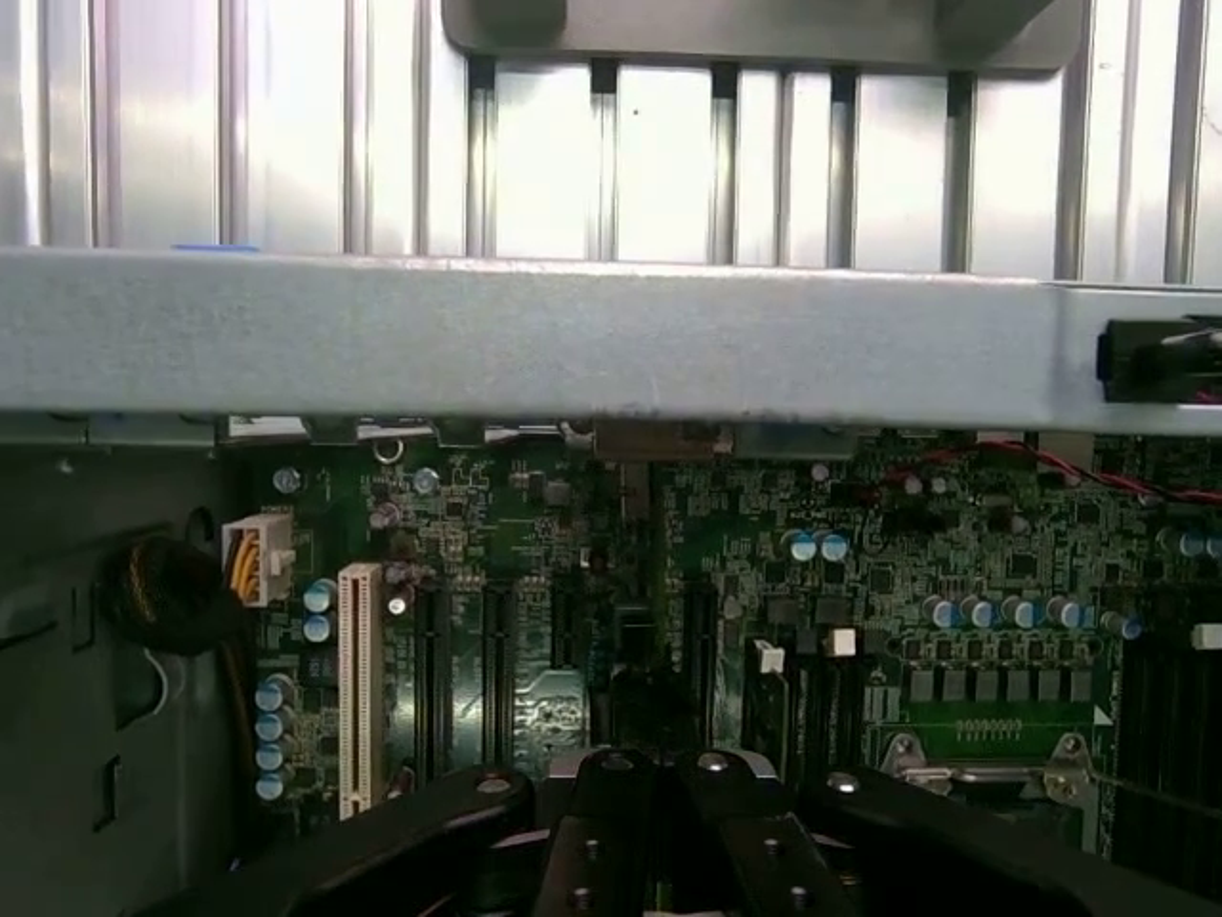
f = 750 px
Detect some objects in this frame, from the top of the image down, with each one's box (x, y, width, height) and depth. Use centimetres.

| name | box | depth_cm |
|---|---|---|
| silver metal bar | [0, 248, 1222, 188] | 7.7 |
| green computer motherboard | [241, 432, 973, 399] | 22.9 |
| blue capacitor | [817, 531, 33, 33] | 22.5 |
| blue capacitor | [789, 531, 30, 33] | 22.5 |
| black cable bundle | [99, 537, 149, 120] | 16.9 |
| white PCI slot | [338, 564, 48, 256] | 22.0 |
| black memory slot | [550, 569, 32, 100] | 22.8 |
| black memory slot | [483, 579, 34, 185] | 22.9 |
| black memory slot | [682, 579, 36, 166] | 22.7 |
| blue capacitor | [302, 579, 36, 36] | 22.0 |
| black memory slot | [414, 583, 39, 198] | 22.8 |
| blue capacitor | [1046, 596, 39, 33] | 23.1 |
| blue capacitor | [922, 596, 40, 33] | 23.0 |
| blue capacitor | [1002, 596, 35, 33] | 23.0 |
| blue capacitor | [962, 596, 35, 33] | 23.1 |
| blue capacitor | [1102, 611, 42, 29] | 23.5 |
| blue capacitor | [302, 615, 30, 29] | 22.0 |
| blue capacitor | [254, 672, 42, 41] | 22.1 |
| blue capacitor | [256, 770, 32, 32] | 22.1 |

